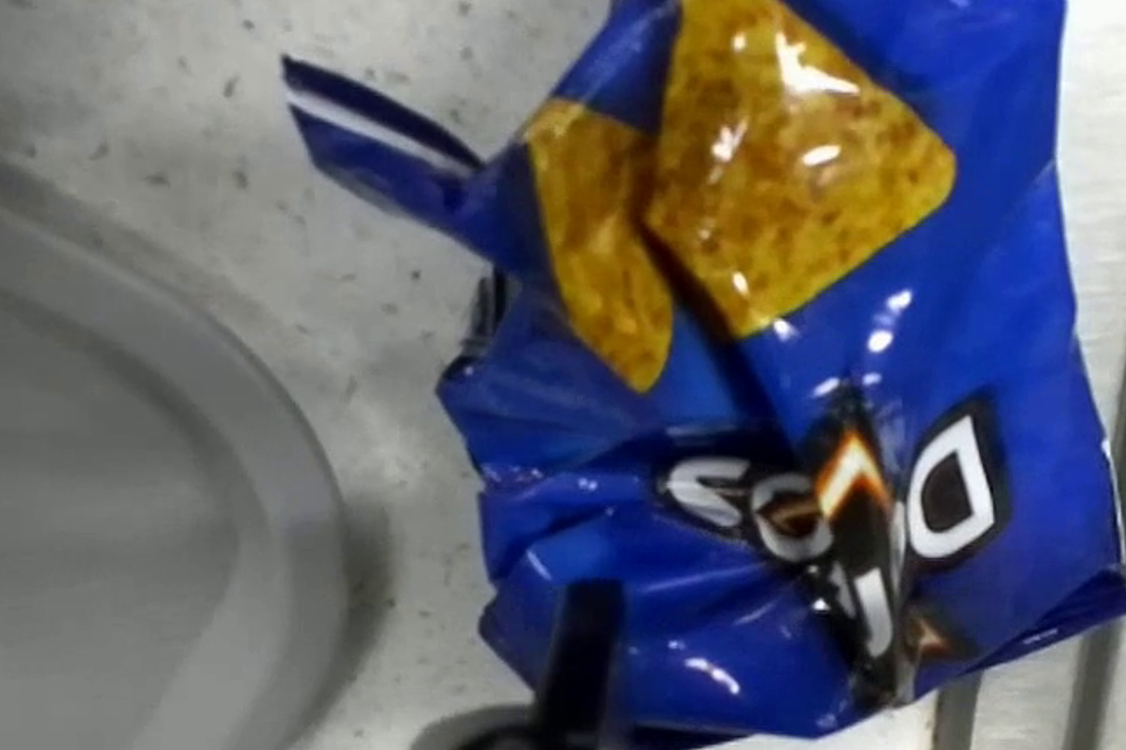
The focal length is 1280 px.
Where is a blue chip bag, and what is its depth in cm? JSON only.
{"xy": [798, 364], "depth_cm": 15.4}
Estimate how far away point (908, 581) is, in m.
0.178
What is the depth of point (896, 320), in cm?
15.8
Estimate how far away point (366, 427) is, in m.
0.219
